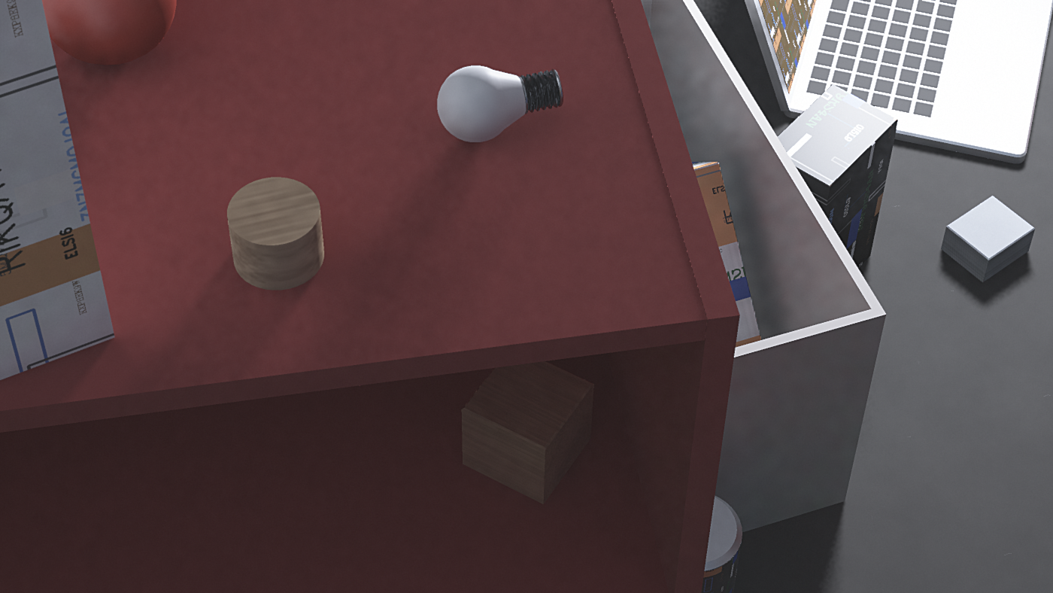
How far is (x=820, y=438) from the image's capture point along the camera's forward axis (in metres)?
1.512

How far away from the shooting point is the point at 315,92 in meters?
0.928

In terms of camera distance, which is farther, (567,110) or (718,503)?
(718,503)

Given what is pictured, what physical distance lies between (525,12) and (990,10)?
3.500 ft

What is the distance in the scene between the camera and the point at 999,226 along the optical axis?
1735 millimetres

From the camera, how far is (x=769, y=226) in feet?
5.158

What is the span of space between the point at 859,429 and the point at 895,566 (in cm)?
11.2

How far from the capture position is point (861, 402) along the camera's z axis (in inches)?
58.91

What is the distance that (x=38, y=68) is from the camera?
72.1 centimetres

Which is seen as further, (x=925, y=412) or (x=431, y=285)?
(x=925, y=412)

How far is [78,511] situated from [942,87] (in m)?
1.054

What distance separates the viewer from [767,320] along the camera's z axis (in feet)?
5.347

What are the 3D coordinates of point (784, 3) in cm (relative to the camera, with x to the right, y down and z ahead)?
(22.5, -25.6, 183.9)

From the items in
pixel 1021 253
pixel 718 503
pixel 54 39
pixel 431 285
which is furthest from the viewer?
pixel 1021 253

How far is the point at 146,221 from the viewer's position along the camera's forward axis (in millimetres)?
877

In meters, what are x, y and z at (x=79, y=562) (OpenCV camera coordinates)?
(-0.217, 0.129, 1.023)

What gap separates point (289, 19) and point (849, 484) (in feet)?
2.563

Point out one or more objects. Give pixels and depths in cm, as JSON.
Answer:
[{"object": "bulb", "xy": [493, 100], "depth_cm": 88.7}, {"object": "cylinder", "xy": [276, 233], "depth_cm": 83.7}]
